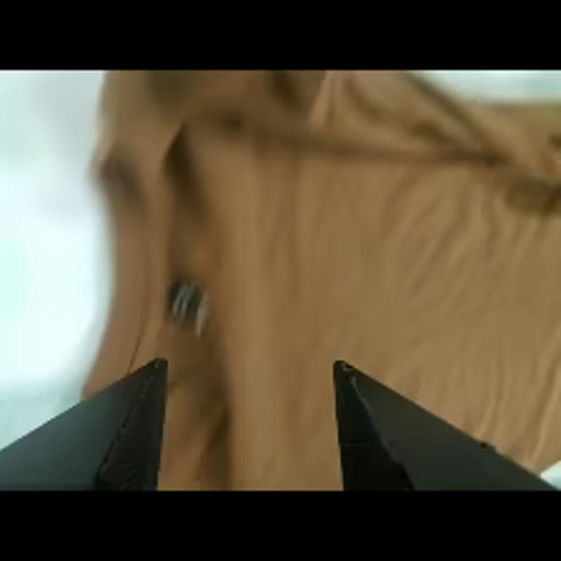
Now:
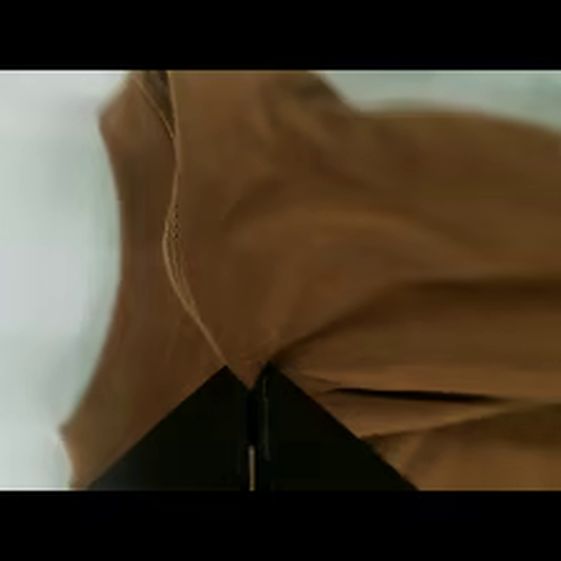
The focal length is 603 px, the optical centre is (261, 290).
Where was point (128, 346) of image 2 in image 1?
out of view
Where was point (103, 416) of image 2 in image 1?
out of view
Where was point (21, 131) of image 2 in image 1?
out of view
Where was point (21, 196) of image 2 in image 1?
out of view
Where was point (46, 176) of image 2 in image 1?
out of view
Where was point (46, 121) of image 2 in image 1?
out of view
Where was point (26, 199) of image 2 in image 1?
out of view
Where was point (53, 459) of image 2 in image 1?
out of view
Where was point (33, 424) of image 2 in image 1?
out of view
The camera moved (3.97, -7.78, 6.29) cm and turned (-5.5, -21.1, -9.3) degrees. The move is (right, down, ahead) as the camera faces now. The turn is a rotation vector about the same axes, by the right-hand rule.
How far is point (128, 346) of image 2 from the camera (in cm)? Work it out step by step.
Match in image 1: out of view, so can't triangulate
Depth: about 23.1 cm
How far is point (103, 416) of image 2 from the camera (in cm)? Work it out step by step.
Match in image 1: out of view, so can't triangulate
Depth: about 24.0 cm
